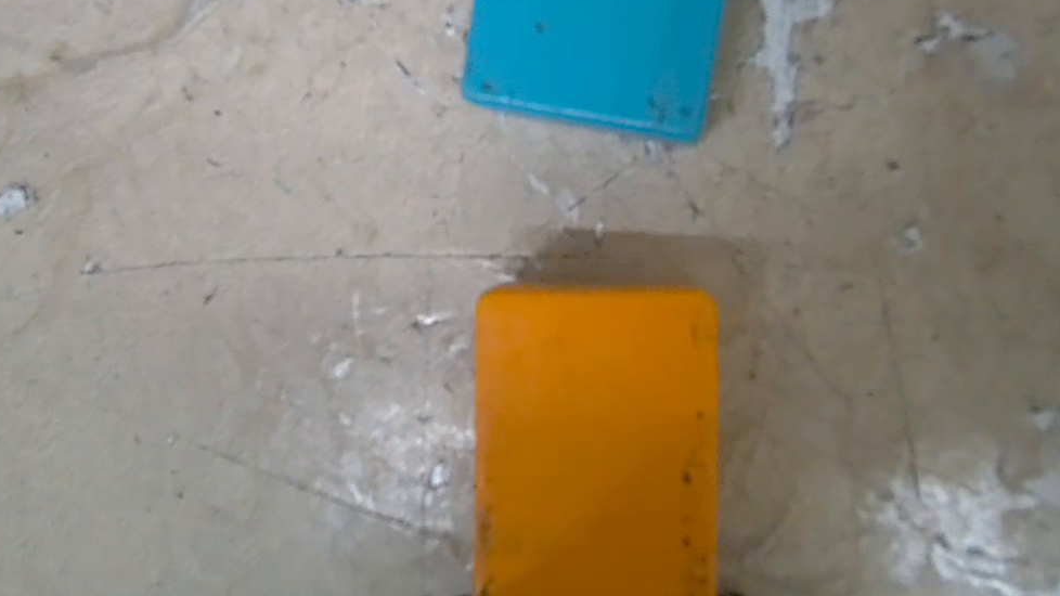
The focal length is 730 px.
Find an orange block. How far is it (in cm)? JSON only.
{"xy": [596, 366], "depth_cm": 8.6}
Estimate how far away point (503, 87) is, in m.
0.09
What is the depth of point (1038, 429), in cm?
9.3
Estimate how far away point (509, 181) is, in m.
0.10
